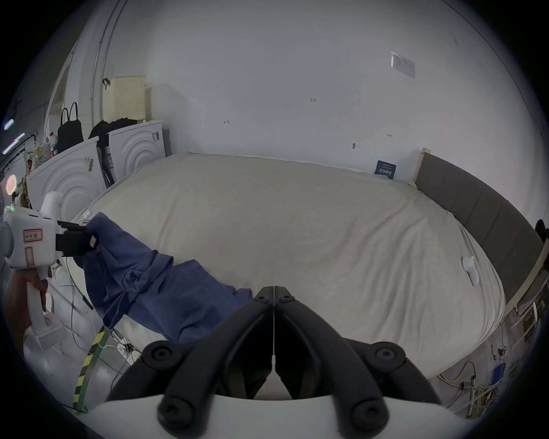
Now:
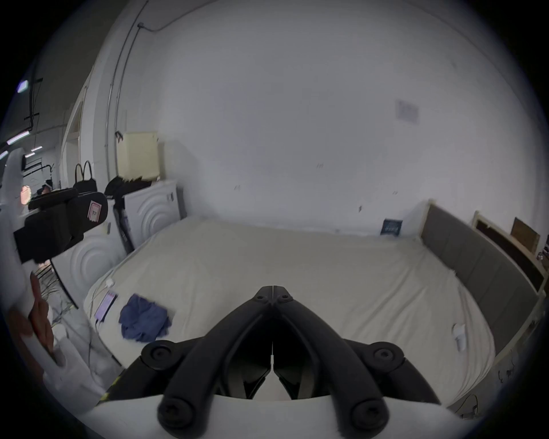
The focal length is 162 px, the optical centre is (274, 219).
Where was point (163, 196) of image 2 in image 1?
[148, 134]
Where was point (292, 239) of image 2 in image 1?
[283, 165]
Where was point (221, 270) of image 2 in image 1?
[206, 184]
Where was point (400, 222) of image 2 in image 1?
[393, 166]
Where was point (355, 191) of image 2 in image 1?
[349, 127]
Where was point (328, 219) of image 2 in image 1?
[321, 153]
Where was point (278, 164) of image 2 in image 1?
[270, 96]
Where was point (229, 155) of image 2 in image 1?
[219, 90]
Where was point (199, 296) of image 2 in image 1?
[179, 206]
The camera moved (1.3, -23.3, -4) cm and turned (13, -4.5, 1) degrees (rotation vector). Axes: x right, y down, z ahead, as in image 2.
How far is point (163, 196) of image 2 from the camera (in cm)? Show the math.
Match in image 1: (148, 134)
Lens distortion: too large to triangulate
Estimated depth ~ 116.0 cm
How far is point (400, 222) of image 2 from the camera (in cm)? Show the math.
Match in image 1: (393, 166)
Lens distortion: too large to triangulate
Estimated depth ~ 106.6 cm
